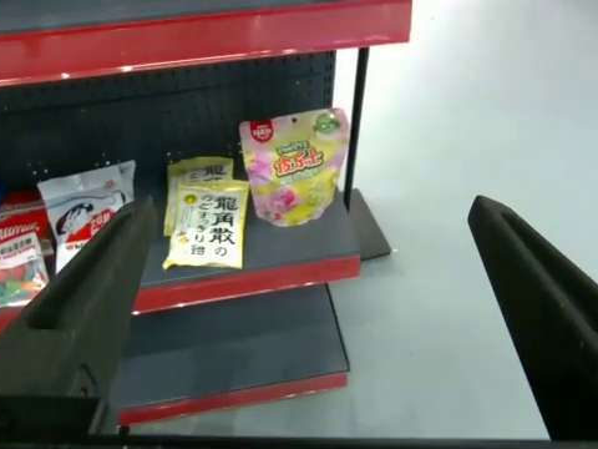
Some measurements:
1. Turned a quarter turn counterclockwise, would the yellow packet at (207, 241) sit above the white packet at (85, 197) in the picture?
yes
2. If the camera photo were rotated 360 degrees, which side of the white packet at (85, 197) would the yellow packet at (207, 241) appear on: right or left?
right
